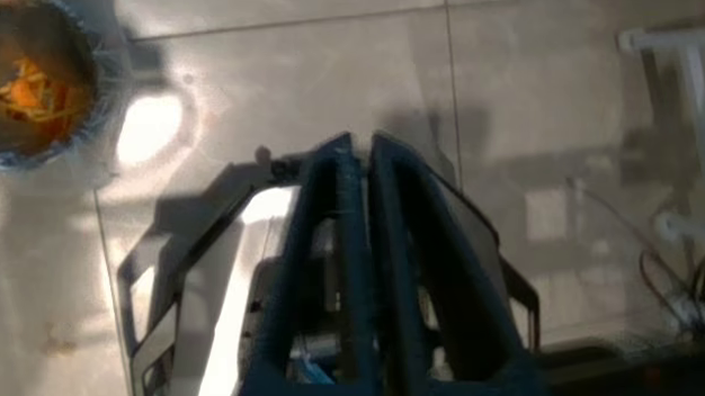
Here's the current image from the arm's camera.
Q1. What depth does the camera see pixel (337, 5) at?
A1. Roughly 3.8ft from the viewpoint.

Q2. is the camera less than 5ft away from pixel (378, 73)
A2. yes

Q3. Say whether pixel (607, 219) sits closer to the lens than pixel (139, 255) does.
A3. no

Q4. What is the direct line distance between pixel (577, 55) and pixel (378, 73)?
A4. That's roughly 1.2ft.

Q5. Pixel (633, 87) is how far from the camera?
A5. 4.4ft, roughly.

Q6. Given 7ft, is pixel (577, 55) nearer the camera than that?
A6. yes

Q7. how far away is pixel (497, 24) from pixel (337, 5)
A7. 0.9ft or so.

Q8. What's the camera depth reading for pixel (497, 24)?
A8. The depth is 4.1ft.

